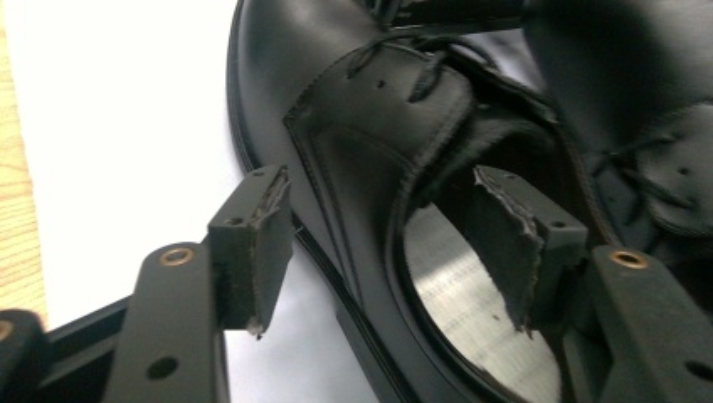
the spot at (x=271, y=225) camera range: 8.6 centimeters
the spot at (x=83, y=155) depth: 18.5 centimeters
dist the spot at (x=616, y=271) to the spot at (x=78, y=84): 25.6 centimeters
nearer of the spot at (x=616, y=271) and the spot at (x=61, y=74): the spot at (x=616, y=271)
